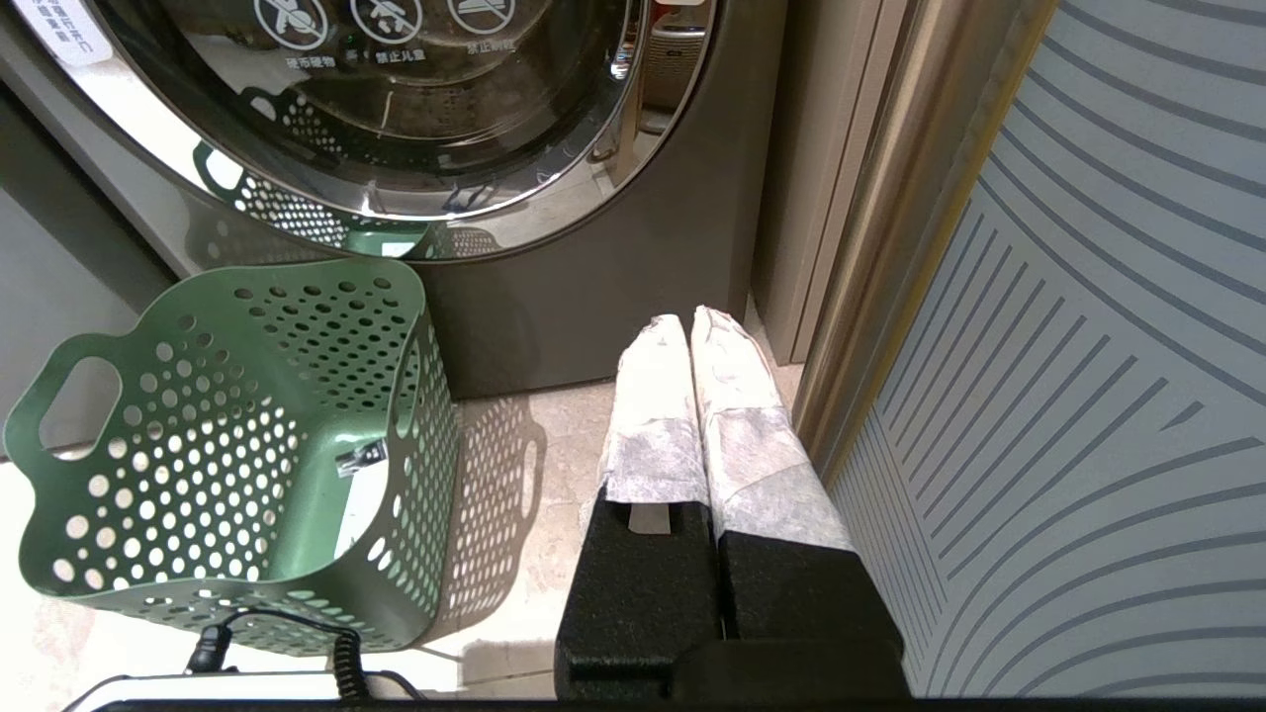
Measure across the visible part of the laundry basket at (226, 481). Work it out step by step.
Real size ≈ 36.4 cm
Edges: (210, 622), (251, 267)
Size in the image = √((251 − 210)² + (622 − 267)²) = 357 px
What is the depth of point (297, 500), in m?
0.845
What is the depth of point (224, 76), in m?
0.529
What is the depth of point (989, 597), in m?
0.305
